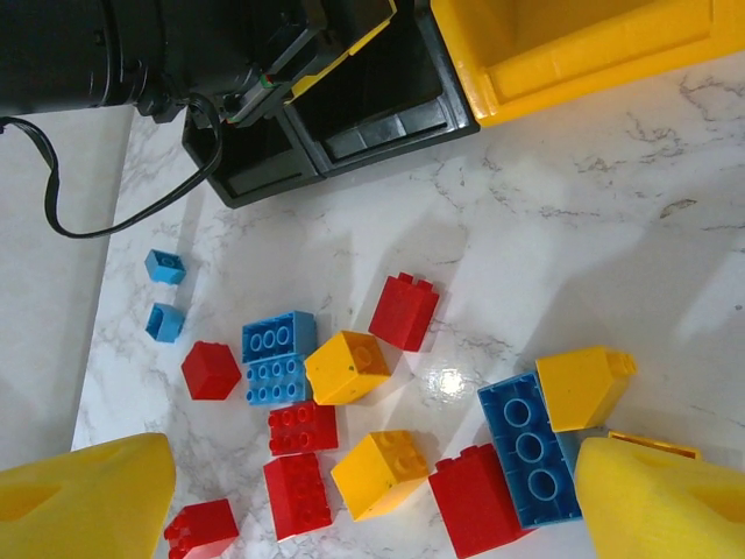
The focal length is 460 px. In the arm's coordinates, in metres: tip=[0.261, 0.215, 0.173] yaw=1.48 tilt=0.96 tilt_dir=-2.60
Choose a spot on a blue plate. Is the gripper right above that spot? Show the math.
Blue plate: pixel (277, 362)
Where the gripper would land: (601, 439)
Offset right in the image ≈ -0.204 m
Offset up in the image ≈ 0.047 m
Image right, in the arm's axes = (cos(yaw), sin(yaw)) = (cos(1.48), sin(1.48)) = (0.091, 0.996)
Image up, in the arm's axes = (-sin(yaw), cos(yaw)) = (-0.996, 0.091)
Move = offset right × image right + offset up × image up = -0.204 × (0.091, 0.996) + 0.047 × (-0.996, 0.091) = (-0.065, -0.199) m
Target = tip + move = (0.261, 0.215) + (-0.065, -0.199) = (0.196, 0.016) m
Length of the move = √((-0.065)² + (-0.199)²) = 0.209 m
Lined up (within 0.02 m)? 0.209 ≥ 0.02, so no
